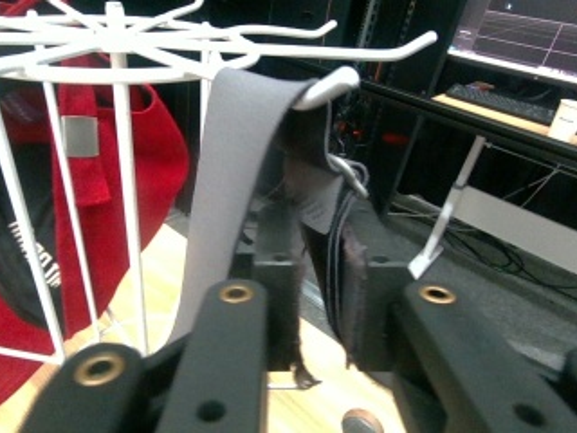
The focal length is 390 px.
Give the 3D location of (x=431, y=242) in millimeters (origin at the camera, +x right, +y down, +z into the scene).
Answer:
(612, 112, 1700)

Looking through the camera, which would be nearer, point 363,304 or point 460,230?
point 363,304

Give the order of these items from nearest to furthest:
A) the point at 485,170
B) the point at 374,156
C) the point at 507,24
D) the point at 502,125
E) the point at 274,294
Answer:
the point at 274,294 < the point at 502,125 < the point at 507,24 < the point at 485,170 < the point at 374,156

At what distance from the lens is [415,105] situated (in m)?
0.995

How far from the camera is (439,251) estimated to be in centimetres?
181.2

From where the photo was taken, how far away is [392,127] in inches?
69.04

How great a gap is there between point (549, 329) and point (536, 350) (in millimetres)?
164

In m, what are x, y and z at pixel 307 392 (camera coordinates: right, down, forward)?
(0.023, 0.213, 0.474)

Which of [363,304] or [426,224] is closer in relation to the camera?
[363,304]

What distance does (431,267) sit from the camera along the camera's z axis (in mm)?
1760

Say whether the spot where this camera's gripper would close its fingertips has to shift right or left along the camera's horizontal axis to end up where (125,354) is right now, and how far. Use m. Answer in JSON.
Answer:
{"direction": "left", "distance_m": 0.028}

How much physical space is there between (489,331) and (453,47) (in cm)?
155.6

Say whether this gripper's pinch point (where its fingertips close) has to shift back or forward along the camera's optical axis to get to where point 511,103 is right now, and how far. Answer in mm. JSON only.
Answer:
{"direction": "forward", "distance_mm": 1132}

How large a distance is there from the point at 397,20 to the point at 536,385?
197.8cm

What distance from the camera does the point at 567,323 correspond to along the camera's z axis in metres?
1.592

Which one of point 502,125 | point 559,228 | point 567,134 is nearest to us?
point 502,125

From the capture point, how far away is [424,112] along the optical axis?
99.1 cm

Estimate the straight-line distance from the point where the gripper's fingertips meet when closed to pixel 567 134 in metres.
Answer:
1.182

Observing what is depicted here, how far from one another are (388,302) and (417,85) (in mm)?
1617

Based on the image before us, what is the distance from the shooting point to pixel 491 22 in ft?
4.266

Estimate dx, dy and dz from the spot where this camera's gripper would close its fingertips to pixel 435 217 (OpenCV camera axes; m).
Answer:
(0.764, -0.001, 1.970)

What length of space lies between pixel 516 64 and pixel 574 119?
0.375 metres

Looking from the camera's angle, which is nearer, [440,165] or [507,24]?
[507,24]

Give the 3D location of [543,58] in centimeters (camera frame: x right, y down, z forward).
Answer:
(79.8, -49.4, 124.9)

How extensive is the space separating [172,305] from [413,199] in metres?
1.862

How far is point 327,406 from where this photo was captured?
463 millimetres

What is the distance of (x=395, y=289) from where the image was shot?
0.077 meters
